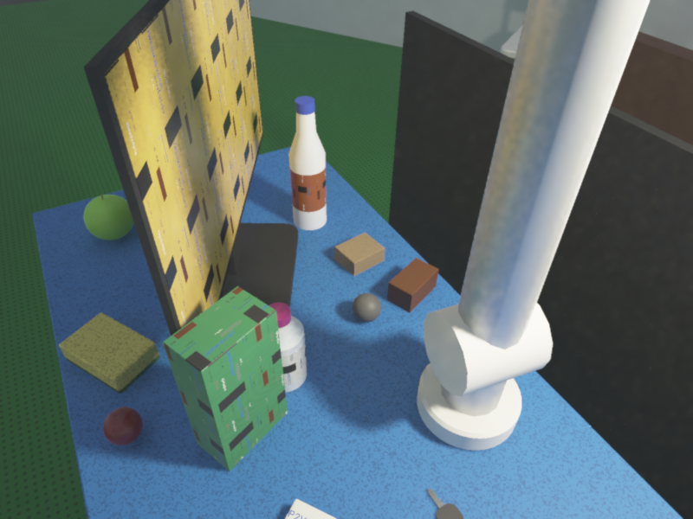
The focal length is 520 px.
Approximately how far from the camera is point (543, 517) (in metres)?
0.566

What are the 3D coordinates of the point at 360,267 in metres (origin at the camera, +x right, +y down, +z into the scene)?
(0.023, 0.013, 0.845)

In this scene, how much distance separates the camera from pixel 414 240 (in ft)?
4.557

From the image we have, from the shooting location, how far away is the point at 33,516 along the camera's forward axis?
1175 millimetres

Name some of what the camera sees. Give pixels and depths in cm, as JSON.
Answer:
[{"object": "bottle", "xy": [307, 169], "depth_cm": 85.3}, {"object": "monitor", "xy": [191, 152], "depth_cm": 55.2}, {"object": "box", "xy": [412, 285], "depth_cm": 77.8}]

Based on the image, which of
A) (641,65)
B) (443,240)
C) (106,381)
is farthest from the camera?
(641,65)

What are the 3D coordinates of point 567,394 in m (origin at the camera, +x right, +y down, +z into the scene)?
(0.441, 0.270, 1.044)

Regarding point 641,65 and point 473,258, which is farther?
point 641,65

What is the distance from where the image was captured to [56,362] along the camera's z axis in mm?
1492

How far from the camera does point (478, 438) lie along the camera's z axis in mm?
603

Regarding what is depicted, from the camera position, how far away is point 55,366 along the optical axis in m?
1.483

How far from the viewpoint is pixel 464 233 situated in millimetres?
1178

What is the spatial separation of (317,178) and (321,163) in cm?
2.6

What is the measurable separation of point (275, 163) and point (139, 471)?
67.8 centimetres

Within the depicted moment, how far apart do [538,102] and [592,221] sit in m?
0.560

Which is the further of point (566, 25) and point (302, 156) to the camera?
point (302, 156)

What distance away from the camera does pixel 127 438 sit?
1.980ft

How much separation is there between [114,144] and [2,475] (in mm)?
1239
